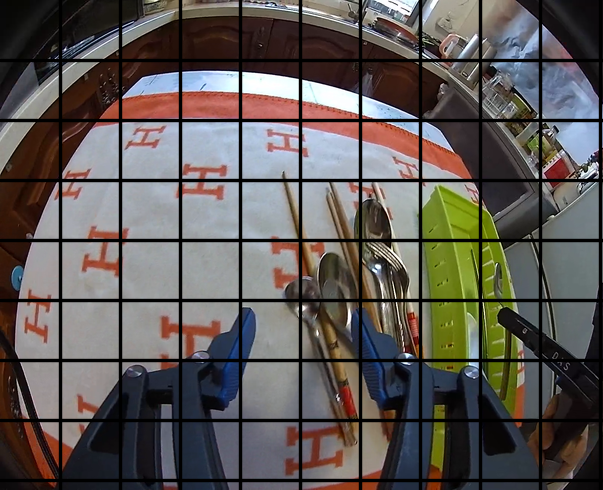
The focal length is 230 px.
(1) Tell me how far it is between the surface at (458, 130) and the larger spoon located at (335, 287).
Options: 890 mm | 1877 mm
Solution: 890 mm
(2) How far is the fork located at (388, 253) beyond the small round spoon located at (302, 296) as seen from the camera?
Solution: 27 mm
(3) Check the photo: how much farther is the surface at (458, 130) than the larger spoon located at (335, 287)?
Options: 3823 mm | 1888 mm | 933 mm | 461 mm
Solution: 461 mm
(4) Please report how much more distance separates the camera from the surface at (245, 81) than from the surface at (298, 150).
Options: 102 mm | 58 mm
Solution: 58 mm
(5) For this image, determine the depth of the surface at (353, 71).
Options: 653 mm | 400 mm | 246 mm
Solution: 653 mm
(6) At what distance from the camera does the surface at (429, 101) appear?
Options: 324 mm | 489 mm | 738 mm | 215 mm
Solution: 738 mm
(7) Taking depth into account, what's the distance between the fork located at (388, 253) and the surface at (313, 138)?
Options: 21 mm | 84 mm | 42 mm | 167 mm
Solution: 167 mm
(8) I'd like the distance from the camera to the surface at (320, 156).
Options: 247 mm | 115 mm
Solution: 247 mm
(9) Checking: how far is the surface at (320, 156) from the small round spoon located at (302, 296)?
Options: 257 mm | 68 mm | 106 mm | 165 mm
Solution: 165 mm
